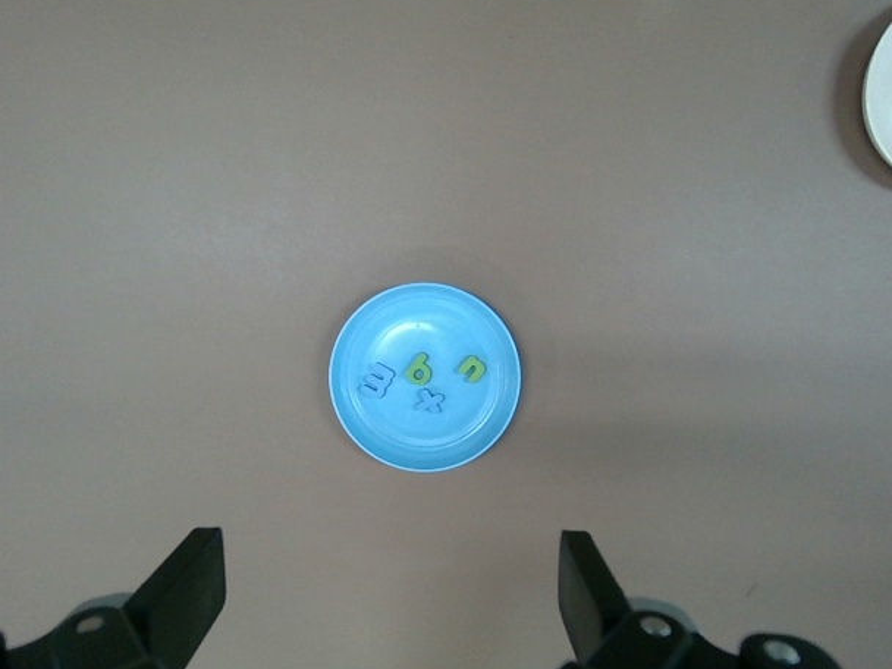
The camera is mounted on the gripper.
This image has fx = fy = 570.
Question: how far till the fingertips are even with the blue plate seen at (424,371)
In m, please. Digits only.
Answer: 0.446

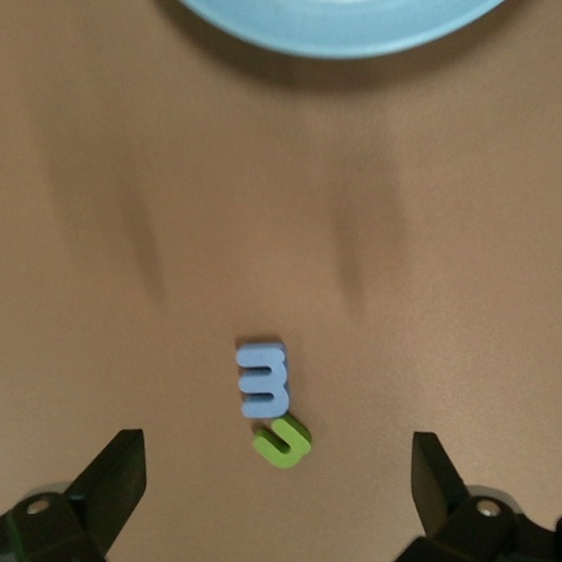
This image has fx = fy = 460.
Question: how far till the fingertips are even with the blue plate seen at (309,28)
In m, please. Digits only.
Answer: 0.026

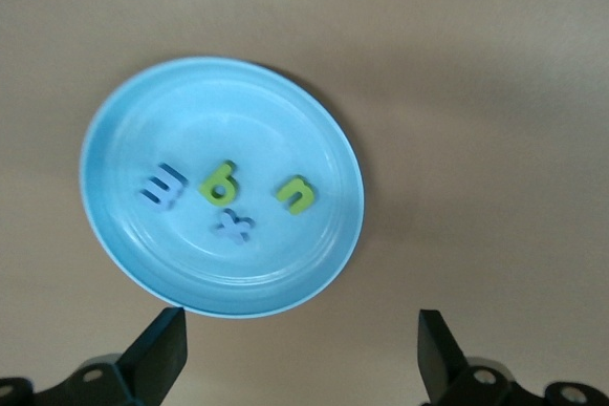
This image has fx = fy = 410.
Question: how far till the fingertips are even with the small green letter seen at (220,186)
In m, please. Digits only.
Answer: 0.141

